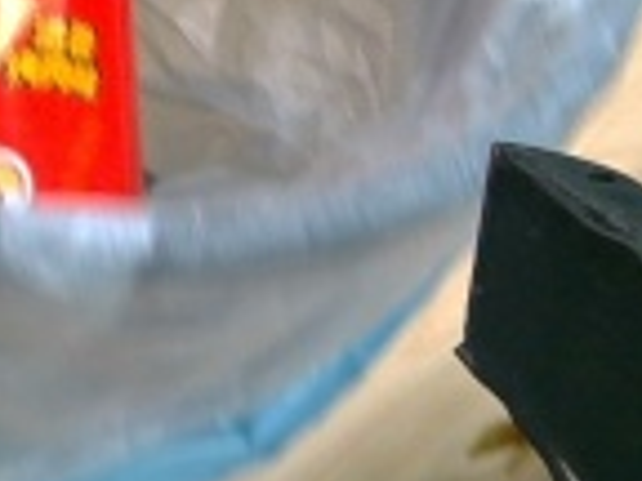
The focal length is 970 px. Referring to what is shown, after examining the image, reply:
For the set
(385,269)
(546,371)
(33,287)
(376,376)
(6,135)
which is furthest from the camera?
(376,376)

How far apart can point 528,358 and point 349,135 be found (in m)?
0.207

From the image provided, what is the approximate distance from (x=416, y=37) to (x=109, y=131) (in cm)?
8.5

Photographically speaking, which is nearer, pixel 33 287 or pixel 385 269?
pixel 33 287

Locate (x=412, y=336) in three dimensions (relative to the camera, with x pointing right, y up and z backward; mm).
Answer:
(38, -42, -462)

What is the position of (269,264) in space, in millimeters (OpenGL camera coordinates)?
(-8, -4, -148)

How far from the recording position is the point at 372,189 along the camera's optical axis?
15.1 cm

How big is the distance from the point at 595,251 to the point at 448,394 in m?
0.369

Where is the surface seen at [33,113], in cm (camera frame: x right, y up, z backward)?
(-6.9, 3.1, -22.8)

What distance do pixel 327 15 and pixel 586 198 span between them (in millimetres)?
213

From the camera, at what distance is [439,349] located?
0.463 metres

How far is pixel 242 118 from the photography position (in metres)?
0.335

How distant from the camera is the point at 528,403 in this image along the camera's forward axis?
101 millimetres

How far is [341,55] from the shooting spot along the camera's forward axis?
0.300 meters

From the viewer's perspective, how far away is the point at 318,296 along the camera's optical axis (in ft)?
0.551

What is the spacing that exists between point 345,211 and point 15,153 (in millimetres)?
112

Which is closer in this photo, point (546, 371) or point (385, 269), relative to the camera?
point (546, 371)

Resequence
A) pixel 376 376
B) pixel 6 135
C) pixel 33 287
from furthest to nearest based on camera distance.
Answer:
1. pixel 376 376
2. pixel 6 135
3. pixel 33 287

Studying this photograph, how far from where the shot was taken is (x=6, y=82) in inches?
8.83

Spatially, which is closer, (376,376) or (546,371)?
(546,371)

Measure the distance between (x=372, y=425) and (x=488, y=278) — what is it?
0.335 m

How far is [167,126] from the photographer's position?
0.362 meters

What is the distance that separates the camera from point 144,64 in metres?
0.356
